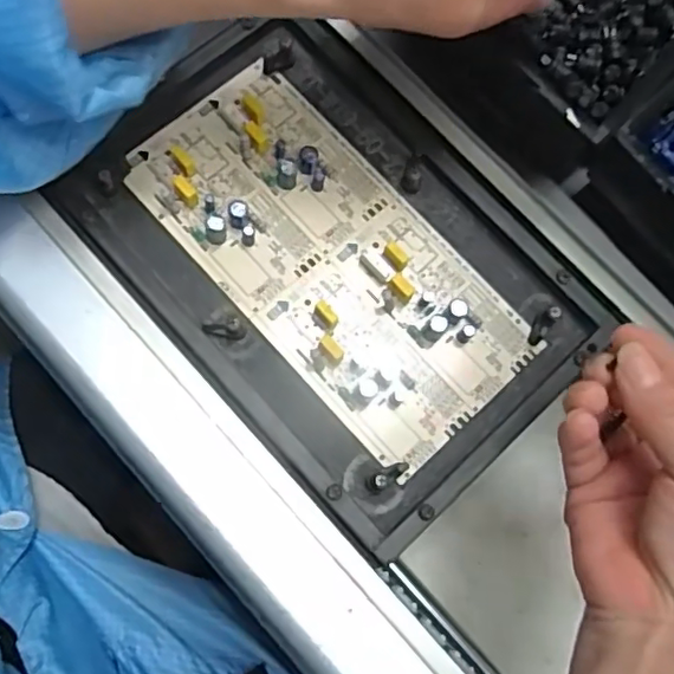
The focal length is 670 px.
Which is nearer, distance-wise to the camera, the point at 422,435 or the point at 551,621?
the point at 422,435

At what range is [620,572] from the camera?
243 millimetres

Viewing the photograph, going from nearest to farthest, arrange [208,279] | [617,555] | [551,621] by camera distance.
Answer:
[617,555] < [208,279] < [551,621]

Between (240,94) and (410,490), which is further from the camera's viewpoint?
(240,94)

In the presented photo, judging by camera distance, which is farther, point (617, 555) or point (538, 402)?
point (538, 402)

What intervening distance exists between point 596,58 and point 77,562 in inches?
16.88

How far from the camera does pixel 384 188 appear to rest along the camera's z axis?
1.163 feet

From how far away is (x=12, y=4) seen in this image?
0.705ft

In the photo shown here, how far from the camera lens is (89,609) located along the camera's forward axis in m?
0.43

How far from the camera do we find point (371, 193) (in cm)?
35.3

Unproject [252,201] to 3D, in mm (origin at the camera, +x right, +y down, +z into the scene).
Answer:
(-43, -69, 343)

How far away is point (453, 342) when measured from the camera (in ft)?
1.10

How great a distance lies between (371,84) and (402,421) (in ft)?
0.61

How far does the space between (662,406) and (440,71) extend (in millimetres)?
210

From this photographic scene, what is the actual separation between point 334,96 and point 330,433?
0.18 meters

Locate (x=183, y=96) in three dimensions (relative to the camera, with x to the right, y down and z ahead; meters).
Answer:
(-0.082, -0.128, 0.357)

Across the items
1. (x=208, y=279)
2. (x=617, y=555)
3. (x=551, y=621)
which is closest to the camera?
(x=617, y=555)

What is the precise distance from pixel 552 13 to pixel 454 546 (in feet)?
0.96

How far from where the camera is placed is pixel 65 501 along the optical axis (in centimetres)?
51.3

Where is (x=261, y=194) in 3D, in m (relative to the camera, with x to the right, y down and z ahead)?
(-0.039, -0.074, 0.345)

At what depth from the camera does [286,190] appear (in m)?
0.35

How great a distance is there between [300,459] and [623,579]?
0.453 ft

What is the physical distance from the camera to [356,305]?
33.5cm
